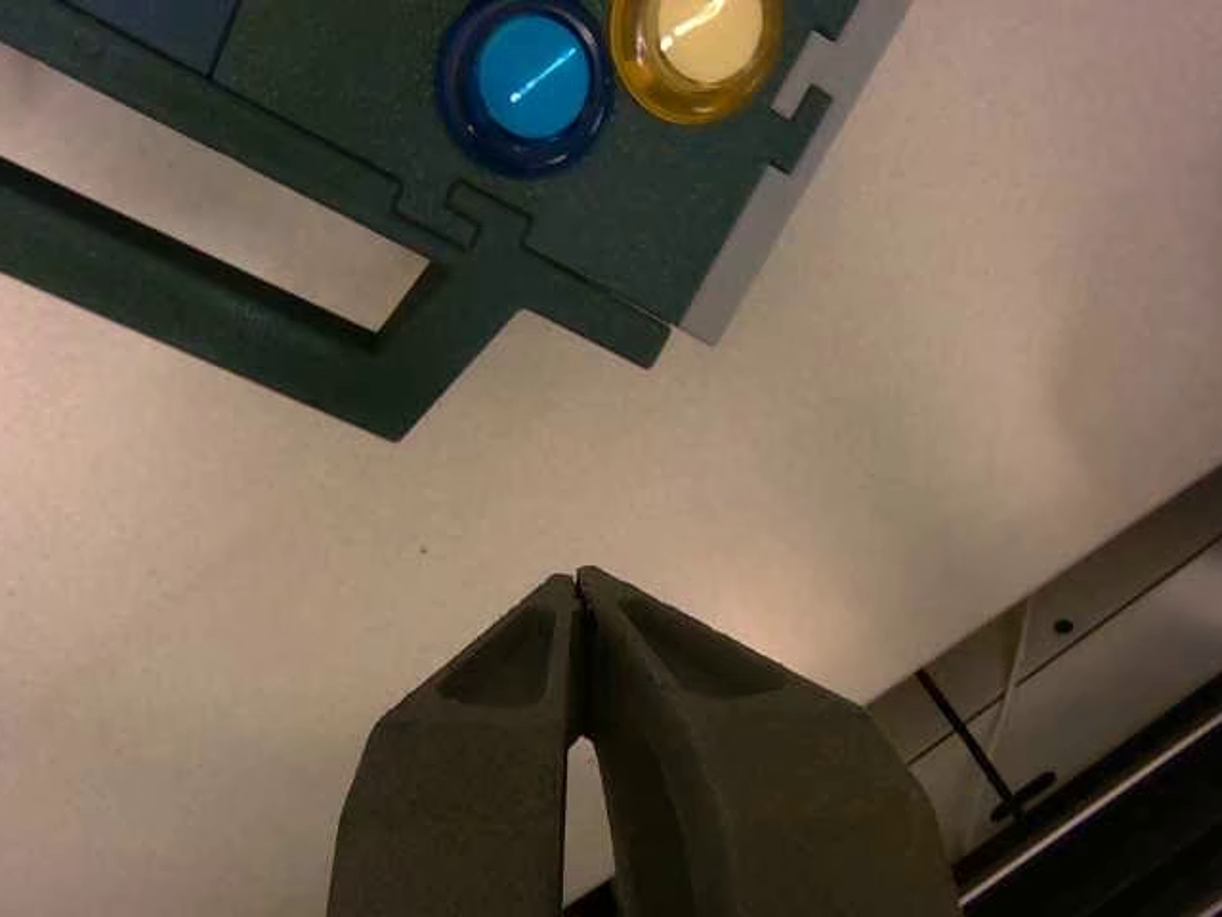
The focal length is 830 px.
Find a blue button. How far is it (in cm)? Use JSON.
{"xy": [531, 58], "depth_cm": 14.3}
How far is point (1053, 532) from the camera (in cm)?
31.9
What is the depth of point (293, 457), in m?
0.259
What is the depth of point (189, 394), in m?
0.247
